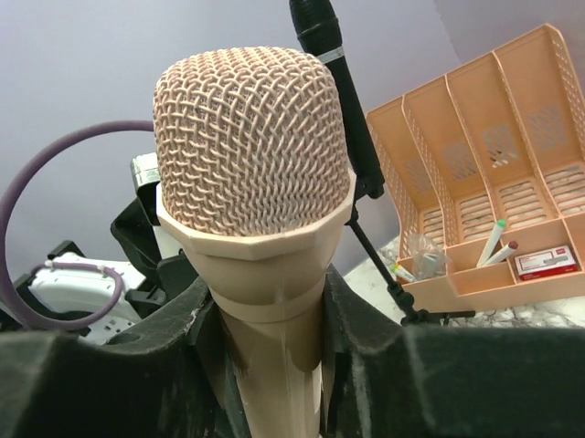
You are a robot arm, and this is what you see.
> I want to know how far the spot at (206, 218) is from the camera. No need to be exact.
Looks like 9 centimetres.
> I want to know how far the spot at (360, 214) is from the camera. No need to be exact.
Looks like 84 centimetres.
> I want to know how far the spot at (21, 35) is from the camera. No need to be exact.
Looks like 58 centimetres.
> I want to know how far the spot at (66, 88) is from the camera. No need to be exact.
Looks like 62 centimetres.
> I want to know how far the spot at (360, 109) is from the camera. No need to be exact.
Looks like 40 centimetres.
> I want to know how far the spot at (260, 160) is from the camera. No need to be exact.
Looks like 8 centimetres.
